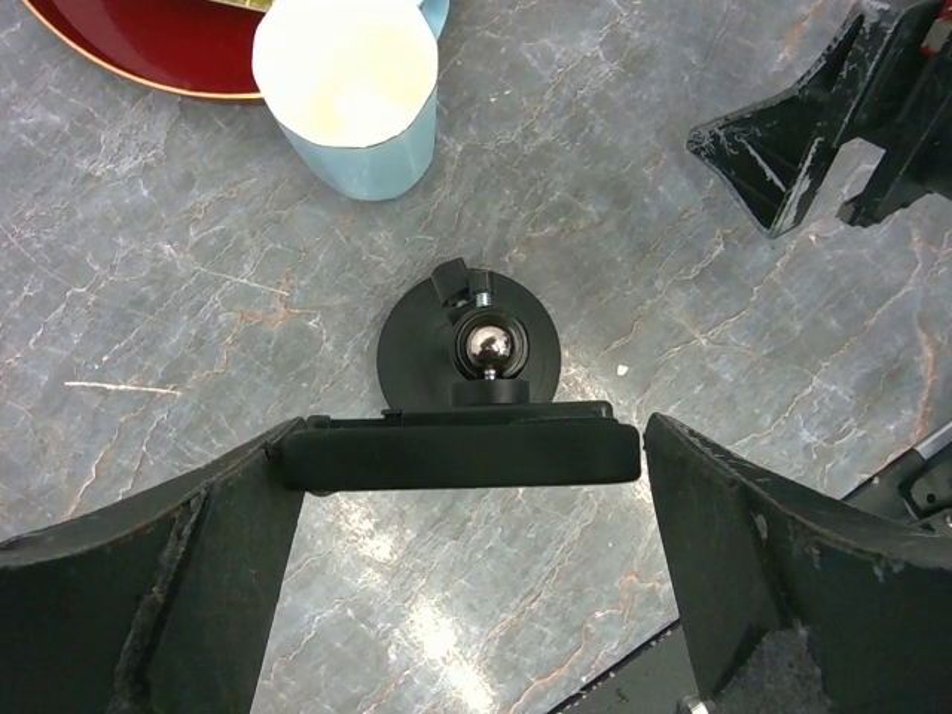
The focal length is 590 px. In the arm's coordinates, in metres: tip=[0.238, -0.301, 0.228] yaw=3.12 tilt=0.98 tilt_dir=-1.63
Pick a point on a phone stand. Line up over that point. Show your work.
Phone stand: at (424, 350)
Where the gripper would land: (478, 432)
Error right in the image: about -0.023 m
Error up in the image: about 0.045 m
Image right, in the arm's axes = (cos(yaw), sin(yaw)) = (cos(3.12), sin(3.12)) = (-1.000, 0.022)
Image up, in the arm's axes = (-sin(yaw), cos(yaw)) = (-0.022, -1.000)
Move = error right * image right + error up * image up = -0.023 * (-1.000, 0.022) + 0.045 * (-0.022, -1.000) = (0.022, -0.046) m
Target = tip + move = (0.238, -0.301) + (0.022, -0.046) = (0.260, -0.347) m
Distance to move = sqrt(0.022^2 + (-0.046)^2) = 0.051 m
Lined up to begin with (within 0.02 m)? 0.051 >= 0.02, so no
